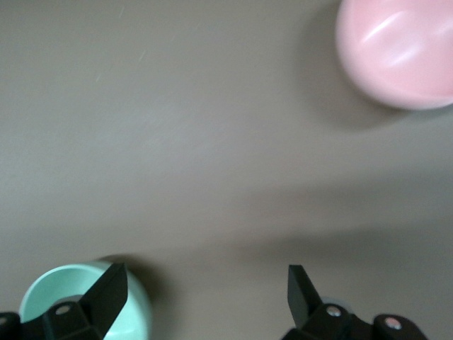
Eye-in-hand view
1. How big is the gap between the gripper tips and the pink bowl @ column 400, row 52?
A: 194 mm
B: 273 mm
B
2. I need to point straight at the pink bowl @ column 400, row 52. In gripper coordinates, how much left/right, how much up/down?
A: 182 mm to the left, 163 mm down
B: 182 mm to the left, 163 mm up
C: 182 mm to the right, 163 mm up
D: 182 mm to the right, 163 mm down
C
